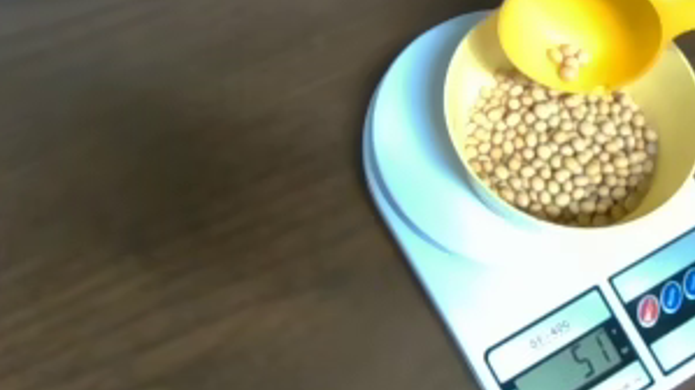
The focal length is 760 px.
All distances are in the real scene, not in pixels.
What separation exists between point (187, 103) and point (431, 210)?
0.154 metres

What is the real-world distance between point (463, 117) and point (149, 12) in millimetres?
200

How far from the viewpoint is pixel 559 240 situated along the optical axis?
1.158 ft

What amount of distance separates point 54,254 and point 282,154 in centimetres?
12.1

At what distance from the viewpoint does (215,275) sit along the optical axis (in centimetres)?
39.5

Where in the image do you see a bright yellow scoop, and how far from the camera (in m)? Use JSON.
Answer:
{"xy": [582, 15], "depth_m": 0.291}

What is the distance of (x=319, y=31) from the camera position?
0.446m

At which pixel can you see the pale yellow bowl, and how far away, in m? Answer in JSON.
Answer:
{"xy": [675, 110], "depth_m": 0.341}

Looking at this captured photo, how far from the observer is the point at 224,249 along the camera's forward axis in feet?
1.312

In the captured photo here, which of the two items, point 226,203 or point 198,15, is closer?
point 226,203

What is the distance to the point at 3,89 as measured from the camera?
441mm

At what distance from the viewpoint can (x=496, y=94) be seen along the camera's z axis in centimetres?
37.0

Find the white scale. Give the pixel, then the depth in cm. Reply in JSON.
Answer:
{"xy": [591, 354], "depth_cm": 35.0}

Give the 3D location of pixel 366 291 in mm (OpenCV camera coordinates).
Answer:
(11, 49, 386)

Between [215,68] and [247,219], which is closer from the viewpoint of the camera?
[247,219]

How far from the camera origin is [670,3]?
10.28 inches

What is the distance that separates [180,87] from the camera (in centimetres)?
43.6

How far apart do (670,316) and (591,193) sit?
7.6cm

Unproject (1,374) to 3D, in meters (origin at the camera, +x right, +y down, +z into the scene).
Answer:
(-0.158, 0.085, 0.384)

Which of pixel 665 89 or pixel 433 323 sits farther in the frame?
pixel 433 323
